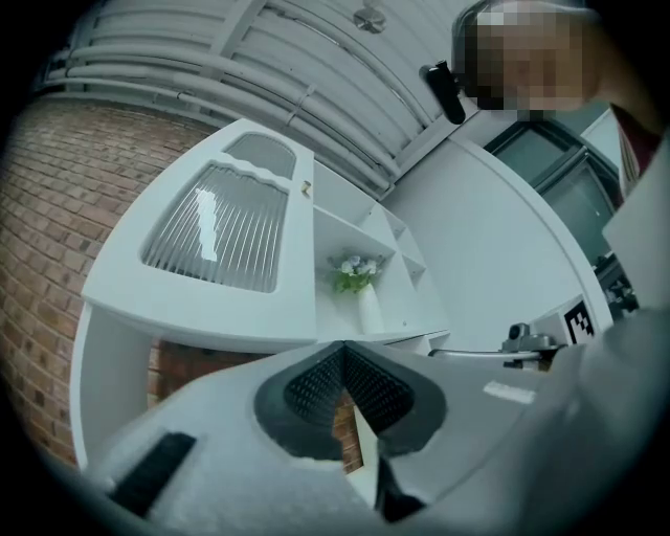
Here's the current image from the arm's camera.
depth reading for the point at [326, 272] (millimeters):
637
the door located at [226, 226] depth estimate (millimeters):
215
